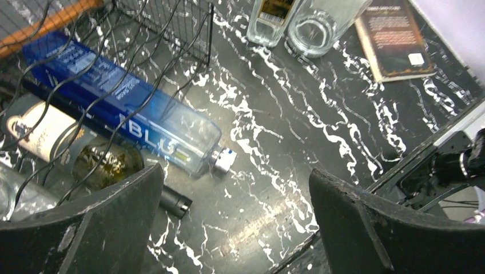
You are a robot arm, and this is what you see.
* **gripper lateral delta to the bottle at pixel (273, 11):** 5.8 centimetres to the right
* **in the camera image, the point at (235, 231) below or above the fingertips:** below
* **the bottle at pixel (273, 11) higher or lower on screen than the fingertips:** higher
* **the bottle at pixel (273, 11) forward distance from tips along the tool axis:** 31.5 centimetres
